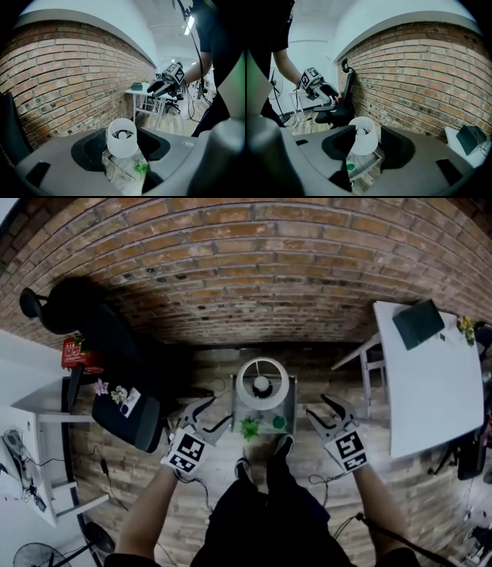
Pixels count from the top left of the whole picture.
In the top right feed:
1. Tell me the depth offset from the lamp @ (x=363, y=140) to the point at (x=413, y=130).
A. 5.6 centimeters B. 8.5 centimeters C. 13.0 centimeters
C. 13.0 centimeters
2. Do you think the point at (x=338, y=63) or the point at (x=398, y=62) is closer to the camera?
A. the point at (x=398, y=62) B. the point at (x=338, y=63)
A. the point at (x=398, y=62)
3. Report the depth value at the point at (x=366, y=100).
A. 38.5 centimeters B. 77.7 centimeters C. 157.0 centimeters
B. 77.7 centimeters
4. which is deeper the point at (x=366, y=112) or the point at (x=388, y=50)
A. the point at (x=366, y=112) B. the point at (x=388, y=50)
A. the point at (x=366, y=112)
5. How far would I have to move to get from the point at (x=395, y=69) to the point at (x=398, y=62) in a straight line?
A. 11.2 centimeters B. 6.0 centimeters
B. 6.0 centimeters
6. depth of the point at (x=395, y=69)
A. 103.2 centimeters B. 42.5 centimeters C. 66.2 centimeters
B. 42.5 centimeters
